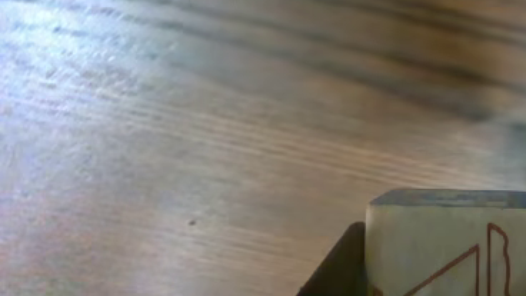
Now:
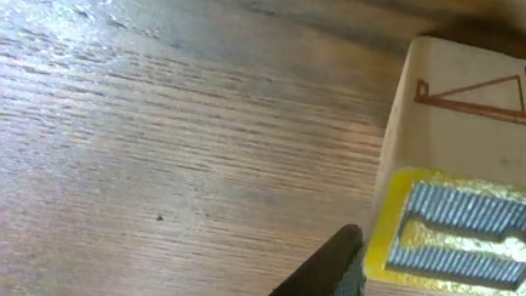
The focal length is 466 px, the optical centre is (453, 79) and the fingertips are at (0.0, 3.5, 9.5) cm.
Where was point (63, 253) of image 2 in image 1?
[106, 252]
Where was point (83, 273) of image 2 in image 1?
[120, 271]
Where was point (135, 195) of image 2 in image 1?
[173, 202]
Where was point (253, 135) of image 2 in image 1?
[278, 155]
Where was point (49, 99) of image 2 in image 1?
[114, 120]
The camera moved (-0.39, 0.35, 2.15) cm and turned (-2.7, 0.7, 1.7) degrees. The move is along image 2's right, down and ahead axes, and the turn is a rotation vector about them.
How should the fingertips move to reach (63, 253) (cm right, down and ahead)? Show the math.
Match in image 1: (106, 252)
Lens distortion: small
Corrected for the turn = (106, 252) rotated by (2.7, -0.7, -1.7) degrees = (108, 239)
Parallax in x = 108 − 63 = 45 px
Pixels from centre = 108 − 453 = -345 px
Depth = (focal length × move right − pixels from centre × move ahead) ÷ parallax = (466 × (-0.39) − (-345) × 2.15) ÷ 45 = (-181.74 − (-741.75)) ÷ 45 = 560.01 ÷ 45 = 12.4 cm
Right of the camera = (x − centre x) × depth ÷ focal length = (63 − 453) × 12.4 ÷ 466 = -10.4 cm
Down from the camera = (y − centre y) × depth ÷ focal length = (253 − 79) × 12.4 ÷ 466 = 4.6 cm
Offset = (right, down, depth) − fingertips = (-10.4, 4.6, 12.4) − (0.0, 3.5, 9.5) = (-10.4, 1.1, 2.9) cm
If I closed now, would that point be between the fingertips? no
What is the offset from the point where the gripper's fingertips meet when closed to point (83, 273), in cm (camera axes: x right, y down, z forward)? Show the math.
Match in image 1: (120, 271)
Lens distortion: small
Corrected for the turn = (120, 271) rotated by (2.7, -0.7, -1.7) degrees = (123, 257)
Parallax in x = 123 − 83 = 40 px
Pixels from centre = 123 − 453 = -330 px
Depth = (focal length × move right − pixels from centre × move ahead) ÷ parallax = (466 × (-0.39) − (-330) × 2.15) ÷ 40 = (-181.74 − (-709.5)) ÷ 40 = 527.76 ÷ 40 = 13.2 cm
Right of the camera ≈ -10.6 cm
Down from the camera ≈ 5.6 cm
Offset = (right, down, depth) − fingertips = (-10.6, 5.6, 13.2) − (0.0, 3.5, 9.5) = (-10.6, 2.1, 3.7) cm
If I closed now, would that point be between the fingertips? no
